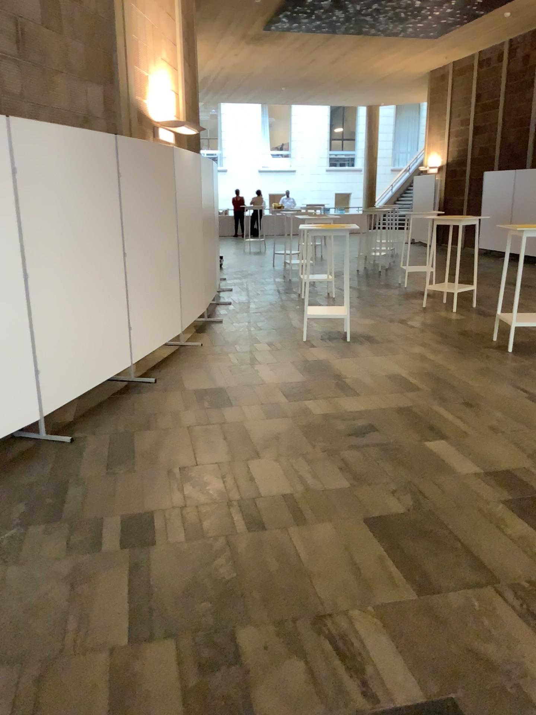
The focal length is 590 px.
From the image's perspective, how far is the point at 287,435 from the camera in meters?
3.83

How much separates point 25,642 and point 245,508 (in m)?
1.16

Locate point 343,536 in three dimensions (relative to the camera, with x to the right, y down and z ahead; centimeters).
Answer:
(34, 82, 270)

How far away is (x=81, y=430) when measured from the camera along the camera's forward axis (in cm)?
394

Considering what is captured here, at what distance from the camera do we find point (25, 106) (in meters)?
3.73

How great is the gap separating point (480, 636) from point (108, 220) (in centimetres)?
367

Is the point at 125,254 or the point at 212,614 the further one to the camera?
the point at 125,254

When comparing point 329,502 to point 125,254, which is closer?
point 329,502

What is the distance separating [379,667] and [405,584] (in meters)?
0.47

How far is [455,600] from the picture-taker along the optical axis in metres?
2.27

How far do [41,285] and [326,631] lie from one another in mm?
2643

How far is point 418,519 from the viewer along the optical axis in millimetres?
2830

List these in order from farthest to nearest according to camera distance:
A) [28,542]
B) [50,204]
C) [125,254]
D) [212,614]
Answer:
[125,254] > [50,204] > [28,542] > [212,614]

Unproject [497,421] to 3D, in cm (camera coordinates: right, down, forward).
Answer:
(154, 45, 402)

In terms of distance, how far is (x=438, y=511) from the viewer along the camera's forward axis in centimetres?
290

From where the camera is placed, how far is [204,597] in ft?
7.55

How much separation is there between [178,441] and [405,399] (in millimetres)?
1763

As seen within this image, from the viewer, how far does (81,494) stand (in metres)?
3.11

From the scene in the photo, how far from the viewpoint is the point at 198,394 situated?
15.2 ft

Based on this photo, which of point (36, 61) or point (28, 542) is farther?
point (36, 61)

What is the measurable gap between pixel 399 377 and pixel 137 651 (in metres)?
3.42

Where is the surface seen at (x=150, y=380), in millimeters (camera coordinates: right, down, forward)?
(-997, 206, 4996)

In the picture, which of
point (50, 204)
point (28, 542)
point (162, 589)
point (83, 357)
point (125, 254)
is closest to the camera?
point (162, 589)
